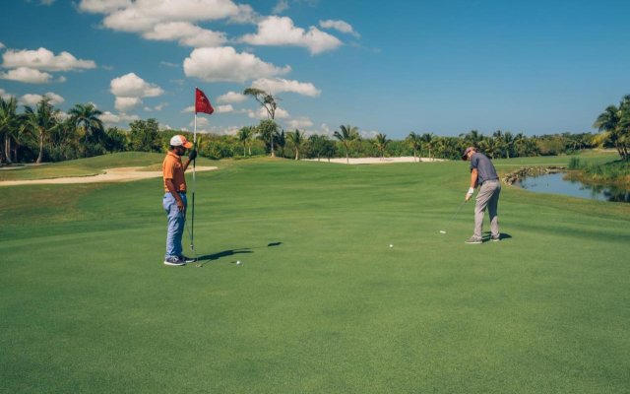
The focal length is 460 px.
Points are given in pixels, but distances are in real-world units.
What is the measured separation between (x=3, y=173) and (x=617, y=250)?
50838 millimetres

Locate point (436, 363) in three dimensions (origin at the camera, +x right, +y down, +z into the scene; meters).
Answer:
(1.34, 1.83, 5.08)

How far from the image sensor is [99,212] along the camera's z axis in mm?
24547

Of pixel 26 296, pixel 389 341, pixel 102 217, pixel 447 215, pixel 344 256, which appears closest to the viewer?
pixel 389 341

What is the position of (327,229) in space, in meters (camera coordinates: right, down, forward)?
(0.39, 1.00, 14.46)

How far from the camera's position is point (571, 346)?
17.9ft

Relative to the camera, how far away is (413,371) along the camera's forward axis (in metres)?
4.91

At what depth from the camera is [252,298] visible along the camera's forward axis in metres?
7.34

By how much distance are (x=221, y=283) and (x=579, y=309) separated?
5.75m

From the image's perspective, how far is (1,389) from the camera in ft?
15.3

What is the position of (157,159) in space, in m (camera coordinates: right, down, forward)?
(-21.53, -5.20, 63.38)

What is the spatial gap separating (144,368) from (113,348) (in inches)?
30.4

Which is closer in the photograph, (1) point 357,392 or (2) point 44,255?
(1) point 357,392

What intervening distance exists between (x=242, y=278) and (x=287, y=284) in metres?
1.01

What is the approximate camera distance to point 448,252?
10.7 meters

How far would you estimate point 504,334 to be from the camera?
5820 millimetres

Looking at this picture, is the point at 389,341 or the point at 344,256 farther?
the point at 344,256

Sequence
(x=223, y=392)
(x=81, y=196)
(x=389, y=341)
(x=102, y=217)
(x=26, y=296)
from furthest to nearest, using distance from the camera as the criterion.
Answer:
(x=81, y=196)
(x=102, y=217)
(x=26, y=296)
(x=389, y=341)
(x=223, y=392)

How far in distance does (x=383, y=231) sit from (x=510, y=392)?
9350 millimetres

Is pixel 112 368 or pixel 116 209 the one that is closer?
pixel 112 368

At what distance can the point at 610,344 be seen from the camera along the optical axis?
552cm

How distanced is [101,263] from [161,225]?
26.9ft

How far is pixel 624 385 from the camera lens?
15.1 feet
